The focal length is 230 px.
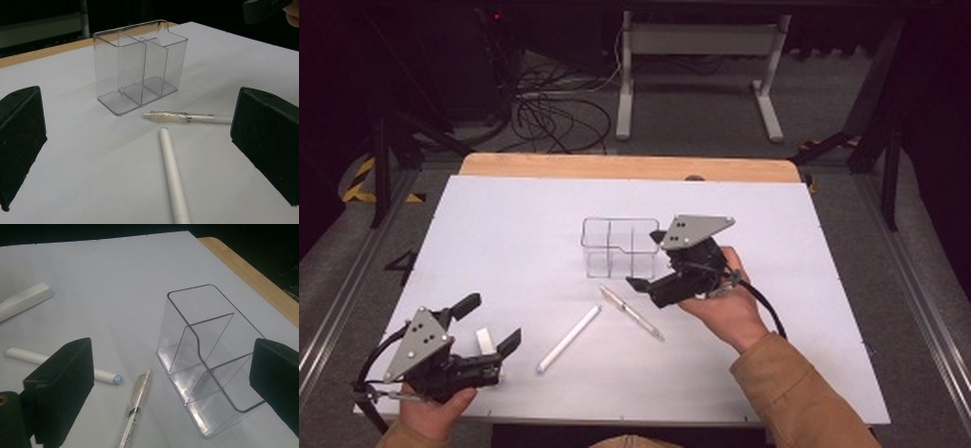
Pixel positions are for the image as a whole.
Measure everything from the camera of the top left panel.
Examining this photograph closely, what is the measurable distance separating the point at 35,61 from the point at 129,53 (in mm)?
277

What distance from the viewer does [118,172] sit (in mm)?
237

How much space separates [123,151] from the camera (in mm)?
263

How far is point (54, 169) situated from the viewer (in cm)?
23.1

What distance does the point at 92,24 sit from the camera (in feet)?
7.837

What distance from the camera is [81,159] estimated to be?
0.247 metres

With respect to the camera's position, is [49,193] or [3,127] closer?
[3,127]

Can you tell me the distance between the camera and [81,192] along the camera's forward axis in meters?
0.213

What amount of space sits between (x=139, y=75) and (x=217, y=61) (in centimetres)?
24.8

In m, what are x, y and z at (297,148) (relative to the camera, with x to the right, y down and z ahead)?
(0.045, 0.011, 0.076)

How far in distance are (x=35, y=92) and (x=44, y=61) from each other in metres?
0.414

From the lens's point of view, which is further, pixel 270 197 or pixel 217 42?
pixel 217 42

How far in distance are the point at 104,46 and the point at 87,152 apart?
13.0 centimetres

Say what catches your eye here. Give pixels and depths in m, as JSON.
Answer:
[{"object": "pen", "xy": [187, 118], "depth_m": 0.315}, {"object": "organizer", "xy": [141, 66], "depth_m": 0.293}]

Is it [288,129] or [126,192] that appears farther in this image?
[126,192]

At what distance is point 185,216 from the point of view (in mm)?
197

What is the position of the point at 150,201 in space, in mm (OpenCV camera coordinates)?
(0, 84, 214)

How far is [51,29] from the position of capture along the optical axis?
171.5cm
